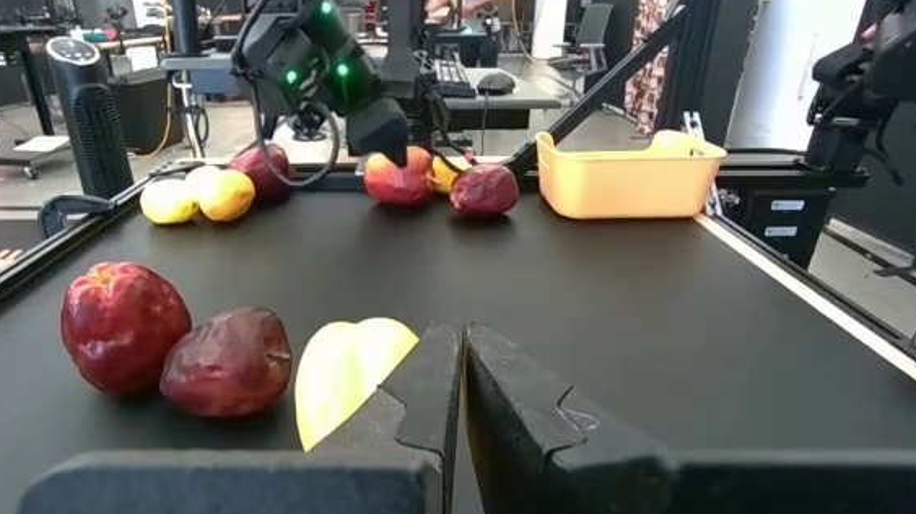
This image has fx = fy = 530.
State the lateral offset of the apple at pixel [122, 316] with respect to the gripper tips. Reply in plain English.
That's 18.7 centimetres to the left.
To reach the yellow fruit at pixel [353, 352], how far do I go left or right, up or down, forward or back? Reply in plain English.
4.1 centimetres to the left, 8.8 centimetres down and 14.3 centimetres forward to get there.
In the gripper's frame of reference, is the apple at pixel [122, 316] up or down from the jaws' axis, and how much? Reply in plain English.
The up/down move of the end effector in its own frame that lines it up with the apple at pixel [122, 316] is 9.2 centimetres down.
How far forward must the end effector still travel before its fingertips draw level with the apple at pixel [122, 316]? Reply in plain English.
Something like 19.1 centimetres.
